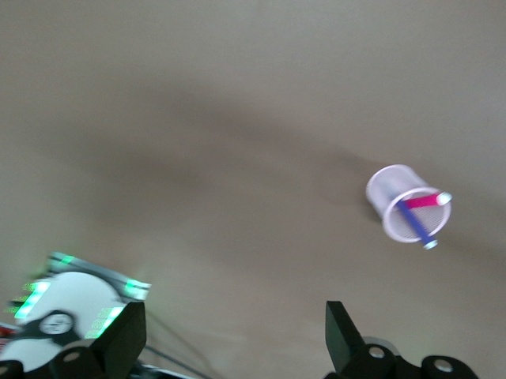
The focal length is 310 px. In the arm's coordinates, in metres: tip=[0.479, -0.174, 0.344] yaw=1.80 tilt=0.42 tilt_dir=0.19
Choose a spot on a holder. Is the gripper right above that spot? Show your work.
Holder: pixel (400, 208)
Going straight down, the gripper lands at: (251, 122)
Error right in the image ≈ 0.221 m
Error up in the image ≈ -0.109 m
Image right, in the arm's axes = (cos(yaw), sin(yaw)) = (cos(1.80), sin(1.80)) = (-0.227, 0.974)
Image up, in the arm's axes = (-sin(yaw), cos(yaw)) = (-0.974, -0.227)
Move = error right * image right + error up * image up = 0.221 * (-0.227, 0.974) + (-0.109) * (-0.974, -0.227) = (0.056, 0.240) m
New position = tip + move = (0.479, -0.174) + (0.056, 0.240) = (0.535, 0.066) m
Distance to move = sqrt(0.056^2 + 0.240^2) = 0.246 m
Lined up (within 0.02 m)? 0.246 >= 0.02, so no
